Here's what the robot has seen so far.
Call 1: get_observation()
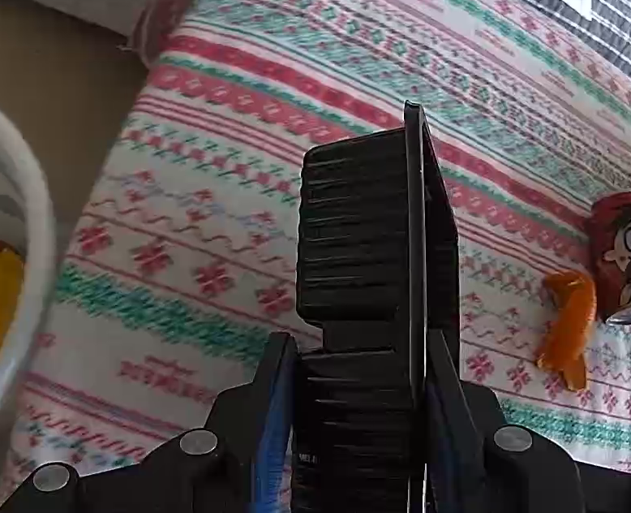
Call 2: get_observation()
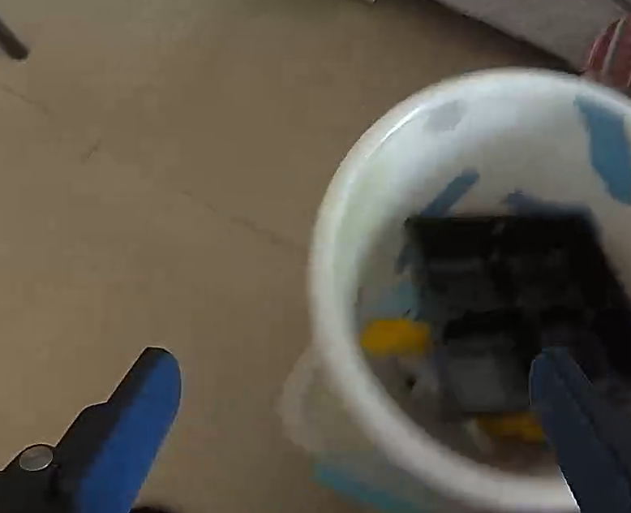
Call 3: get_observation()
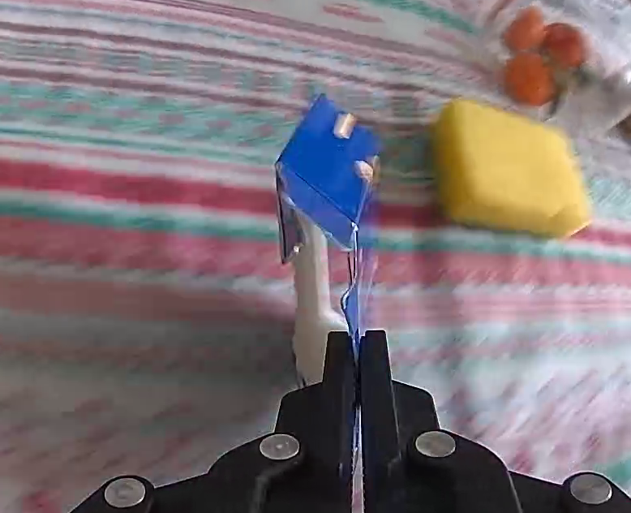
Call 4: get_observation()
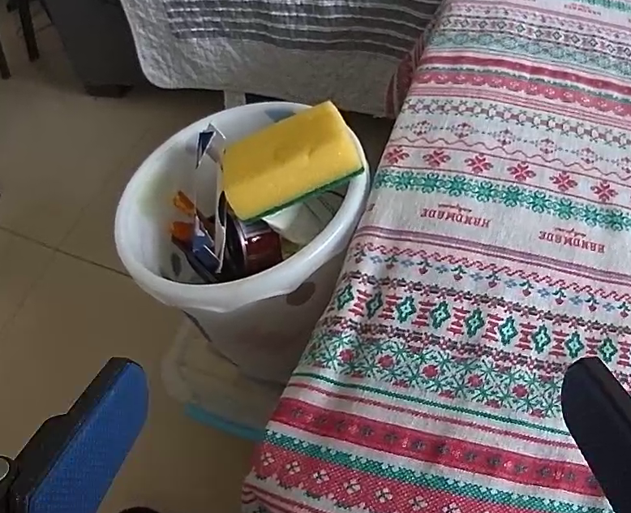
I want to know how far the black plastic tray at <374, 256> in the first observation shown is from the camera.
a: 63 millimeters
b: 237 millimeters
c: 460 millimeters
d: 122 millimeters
d
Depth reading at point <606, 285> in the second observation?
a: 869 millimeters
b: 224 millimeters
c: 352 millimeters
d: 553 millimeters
b
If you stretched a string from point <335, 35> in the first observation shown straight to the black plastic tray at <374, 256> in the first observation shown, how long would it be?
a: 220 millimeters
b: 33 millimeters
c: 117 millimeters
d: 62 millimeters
a
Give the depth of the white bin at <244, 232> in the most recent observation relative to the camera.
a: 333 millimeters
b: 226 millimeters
a
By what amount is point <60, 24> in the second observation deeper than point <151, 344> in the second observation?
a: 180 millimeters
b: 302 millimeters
a
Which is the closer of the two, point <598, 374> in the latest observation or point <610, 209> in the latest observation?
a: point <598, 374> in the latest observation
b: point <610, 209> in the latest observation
a
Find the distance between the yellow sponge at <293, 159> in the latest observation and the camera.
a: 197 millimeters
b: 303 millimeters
b
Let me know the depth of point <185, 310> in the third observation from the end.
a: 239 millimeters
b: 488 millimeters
b
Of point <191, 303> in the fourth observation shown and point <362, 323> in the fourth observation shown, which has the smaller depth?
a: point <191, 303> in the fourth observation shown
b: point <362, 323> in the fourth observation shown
b
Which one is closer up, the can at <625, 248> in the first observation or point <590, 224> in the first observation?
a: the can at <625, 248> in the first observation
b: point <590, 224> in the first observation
a
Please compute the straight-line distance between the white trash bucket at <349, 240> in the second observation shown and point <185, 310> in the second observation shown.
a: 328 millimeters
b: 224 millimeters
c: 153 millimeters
a
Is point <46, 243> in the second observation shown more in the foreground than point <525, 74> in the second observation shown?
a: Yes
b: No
b
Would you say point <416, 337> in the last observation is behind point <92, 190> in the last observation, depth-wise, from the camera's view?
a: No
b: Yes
a
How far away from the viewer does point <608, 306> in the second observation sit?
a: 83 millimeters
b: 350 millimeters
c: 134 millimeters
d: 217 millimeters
d
